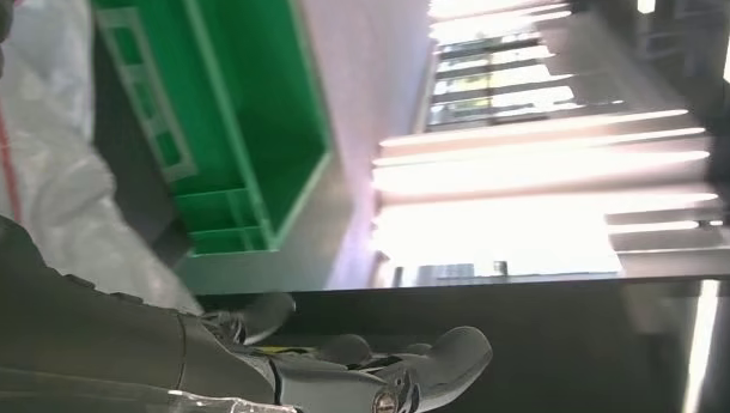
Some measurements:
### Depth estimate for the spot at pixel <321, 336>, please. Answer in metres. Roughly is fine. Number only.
0.30

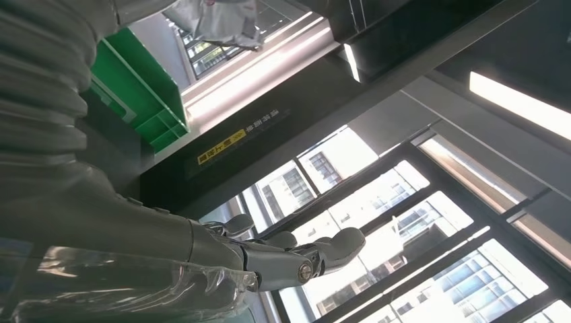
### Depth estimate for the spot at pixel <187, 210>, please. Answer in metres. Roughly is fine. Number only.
0.42

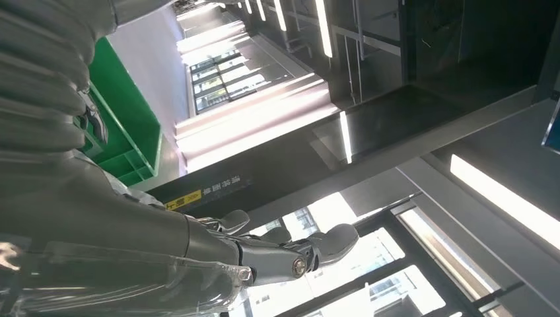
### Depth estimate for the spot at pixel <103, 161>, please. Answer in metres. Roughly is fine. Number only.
0.55

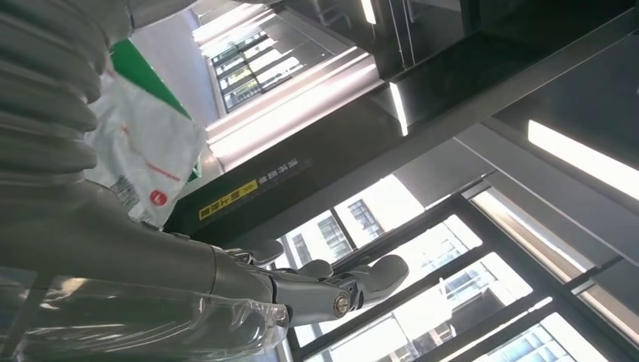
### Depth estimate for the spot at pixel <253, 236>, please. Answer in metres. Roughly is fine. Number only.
0.39

